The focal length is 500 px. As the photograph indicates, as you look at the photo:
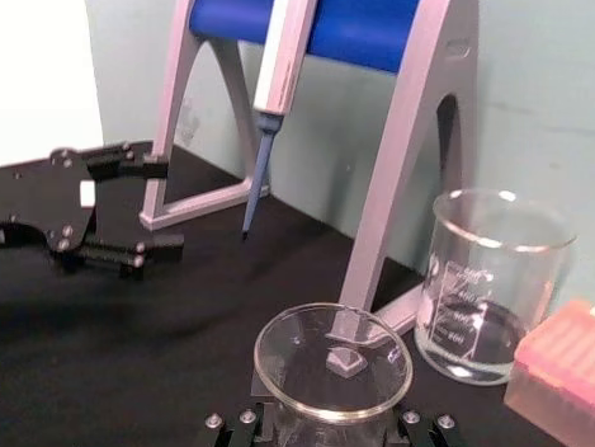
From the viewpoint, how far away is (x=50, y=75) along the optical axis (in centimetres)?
94.5

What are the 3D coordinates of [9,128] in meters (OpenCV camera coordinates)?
(-0.541, -0.178, 0.935)

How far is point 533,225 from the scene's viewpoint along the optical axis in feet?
1.167

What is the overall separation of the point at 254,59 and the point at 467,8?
34.3 cm

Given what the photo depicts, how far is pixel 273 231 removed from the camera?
21.81 inches

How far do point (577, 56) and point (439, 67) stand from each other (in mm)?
110

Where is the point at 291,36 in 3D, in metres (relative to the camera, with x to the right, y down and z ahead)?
(-0.004, -0.135, 0.359)

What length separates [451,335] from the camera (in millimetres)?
351

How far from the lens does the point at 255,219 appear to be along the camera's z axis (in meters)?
0.582

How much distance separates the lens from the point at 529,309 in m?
0.333

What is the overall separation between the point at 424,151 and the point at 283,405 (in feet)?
1.157

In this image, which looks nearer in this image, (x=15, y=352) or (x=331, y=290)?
(x=15, y=352)

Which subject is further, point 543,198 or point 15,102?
point 15,102

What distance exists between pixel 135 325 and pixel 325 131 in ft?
0.929

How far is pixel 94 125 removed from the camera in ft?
3.407

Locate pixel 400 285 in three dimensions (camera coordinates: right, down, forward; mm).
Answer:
(97, 58, 472)

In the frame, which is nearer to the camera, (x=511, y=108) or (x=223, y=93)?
(x=511, y=108)

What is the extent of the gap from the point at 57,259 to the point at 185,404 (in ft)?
0.410

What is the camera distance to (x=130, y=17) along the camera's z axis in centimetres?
81.0

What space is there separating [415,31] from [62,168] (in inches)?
9.43

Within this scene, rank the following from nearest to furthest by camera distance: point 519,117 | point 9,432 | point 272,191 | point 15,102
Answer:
1. point 9,432
2. point 519,117
3. point 272,191
4. point 15,102

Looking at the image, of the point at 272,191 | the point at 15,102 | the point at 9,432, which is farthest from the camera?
the point at 15,102

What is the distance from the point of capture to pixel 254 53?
1.966 ft
